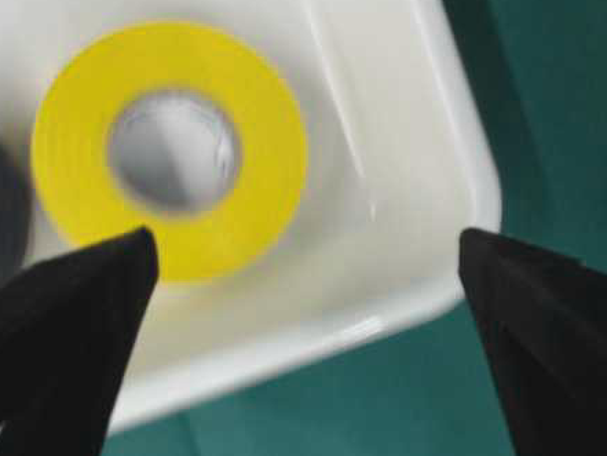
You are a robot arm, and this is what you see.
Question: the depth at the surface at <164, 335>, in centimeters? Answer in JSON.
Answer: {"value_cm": 25.6}

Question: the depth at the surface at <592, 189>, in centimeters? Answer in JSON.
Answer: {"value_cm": 29.4}

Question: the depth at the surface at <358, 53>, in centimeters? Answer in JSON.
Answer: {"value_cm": 26.7}

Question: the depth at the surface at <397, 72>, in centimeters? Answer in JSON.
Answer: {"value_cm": 25.5}

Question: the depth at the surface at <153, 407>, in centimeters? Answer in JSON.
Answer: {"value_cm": 21.9}

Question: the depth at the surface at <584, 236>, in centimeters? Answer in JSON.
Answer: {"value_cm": 29.2}

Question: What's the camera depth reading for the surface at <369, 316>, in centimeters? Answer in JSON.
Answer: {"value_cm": 23.2}

